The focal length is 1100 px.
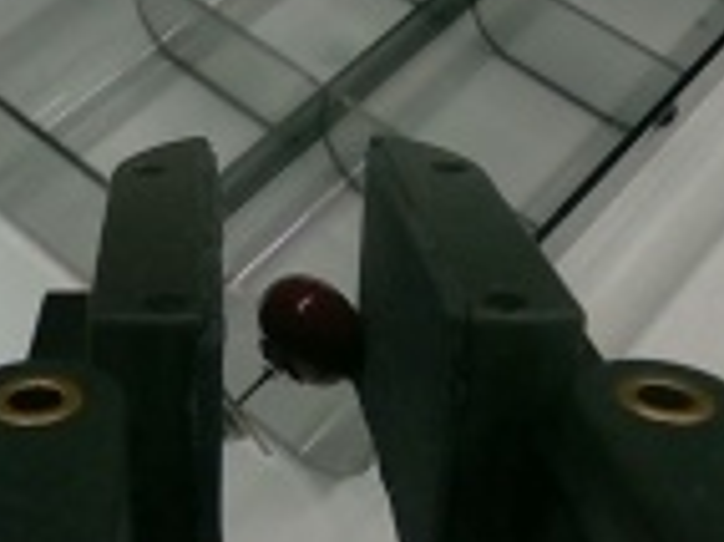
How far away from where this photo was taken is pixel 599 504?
0.074 m

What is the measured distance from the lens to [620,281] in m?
0.259

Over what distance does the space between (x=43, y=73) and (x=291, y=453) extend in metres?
0.110

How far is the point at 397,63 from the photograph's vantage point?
0.898 ft

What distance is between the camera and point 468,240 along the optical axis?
9.2 centimetres

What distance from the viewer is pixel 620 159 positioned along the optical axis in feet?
0.719

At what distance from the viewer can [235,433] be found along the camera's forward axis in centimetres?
22.6

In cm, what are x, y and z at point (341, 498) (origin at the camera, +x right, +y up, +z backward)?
(-0.5, -4.6, -22.1)

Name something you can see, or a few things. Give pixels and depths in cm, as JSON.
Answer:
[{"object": "small dark red bead", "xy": [306, 326], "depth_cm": 10.6}]

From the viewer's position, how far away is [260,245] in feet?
0.805

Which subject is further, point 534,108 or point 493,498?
point 534,108

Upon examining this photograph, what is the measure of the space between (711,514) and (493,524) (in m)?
0.022

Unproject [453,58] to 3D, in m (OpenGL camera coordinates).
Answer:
(0.022, 0.053, -0.284)

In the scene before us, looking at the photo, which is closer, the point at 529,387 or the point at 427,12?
the point at 529,387

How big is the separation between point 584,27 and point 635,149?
0.167ft

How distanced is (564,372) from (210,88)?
0.665 ft

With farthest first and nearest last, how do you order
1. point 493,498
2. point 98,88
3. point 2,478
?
point 98,88
point 493,498
point 2,478

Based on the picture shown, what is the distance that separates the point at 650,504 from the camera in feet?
0.226
